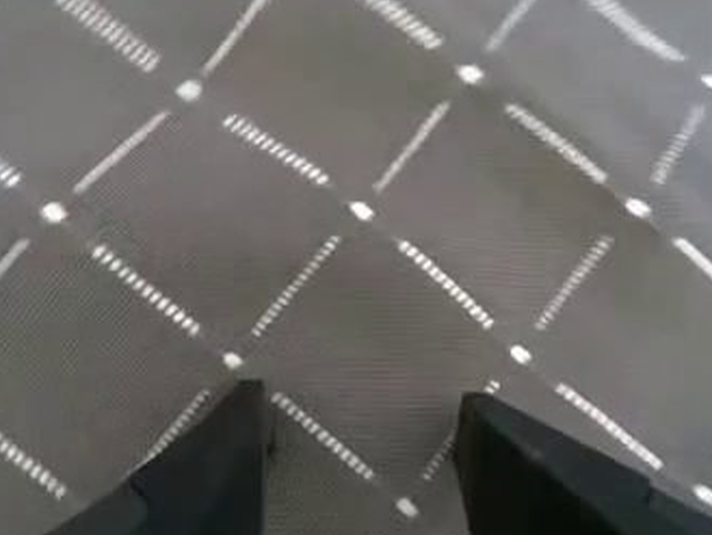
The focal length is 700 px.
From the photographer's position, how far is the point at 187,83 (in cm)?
11.1

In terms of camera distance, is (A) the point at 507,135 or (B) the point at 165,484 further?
(A) the point at 507,135

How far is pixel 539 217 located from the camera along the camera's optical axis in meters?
0.119

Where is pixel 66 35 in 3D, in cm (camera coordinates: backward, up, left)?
(-10.8, 3.7, 4.6)

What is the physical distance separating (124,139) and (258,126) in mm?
21

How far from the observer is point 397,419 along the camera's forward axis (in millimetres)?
110

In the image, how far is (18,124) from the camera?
10.4 centimetres

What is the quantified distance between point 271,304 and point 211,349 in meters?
0.012

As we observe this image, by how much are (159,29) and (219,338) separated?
50 mm

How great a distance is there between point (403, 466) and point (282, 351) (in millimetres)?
26

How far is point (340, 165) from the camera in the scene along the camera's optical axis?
0.373ft

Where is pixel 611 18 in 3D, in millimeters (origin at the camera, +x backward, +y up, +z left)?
(-126, 42, -43)

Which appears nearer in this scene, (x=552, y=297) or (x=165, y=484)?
(x=165, y=484)

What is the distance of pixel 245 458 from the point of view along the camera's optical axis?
0.083 meters

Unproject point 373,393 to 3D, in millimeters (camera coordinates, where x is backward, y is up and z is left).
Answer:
(-110, -20, -2)

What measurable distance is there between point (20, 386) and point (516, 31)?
98mm

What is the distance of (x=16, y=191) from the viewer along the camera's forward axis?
0.337 ft

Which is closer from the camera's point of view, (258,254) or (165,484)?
(165,484)

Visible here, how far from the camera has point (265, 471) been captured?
104 millimetres

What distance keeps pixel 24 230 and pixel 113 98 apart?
25 millimetres

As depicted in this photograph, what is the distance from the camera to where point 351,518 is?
0.349ft
